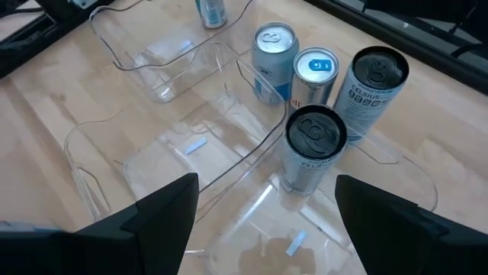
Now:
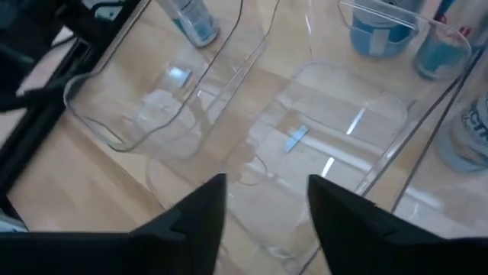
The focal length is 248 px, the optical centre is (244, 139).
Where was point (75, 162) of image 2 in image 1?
[6, 120]
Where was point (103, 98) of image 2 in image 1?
[53, 72]
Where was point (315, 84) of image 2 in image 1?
[223, 110]
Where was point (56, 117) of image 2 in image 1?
out of view
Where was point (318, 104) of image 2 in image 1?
[220, 125]
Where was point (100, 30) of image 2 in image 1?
[69, 14]
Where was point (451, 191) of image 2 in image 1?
[280, 204]
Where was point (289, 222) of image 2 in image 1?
hidden
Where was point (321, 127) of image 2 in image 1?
[216, 143]
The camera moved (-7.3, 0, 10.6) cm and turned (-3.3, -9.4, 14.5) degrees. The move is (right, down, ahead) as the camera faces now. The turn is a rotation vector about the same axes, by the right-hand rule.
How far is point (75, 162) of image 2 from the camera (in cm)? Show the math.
Match in image 1: (6, 120)
Lens distortion: small
Corrected for the turn = (6, 120) rotated by (3.3, 9.4, -14.5) degrees = (75, 157)
Disparity in y = 157 - 162 = -5 px, too small to triangulate
Depth by eye: about 43.5 cm
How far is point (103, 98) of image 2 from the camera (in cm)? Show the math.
Match in image 1: (53, 72)
Lens distortion: small
Corrected for the turn = (53, 72) rotated by (3.3, 9.4, -14.5) degrees = (98, 105)
Disparity in y = 105 - 98 = 7 px, too small to triangulate
Depth by eye: about 46.0 cm
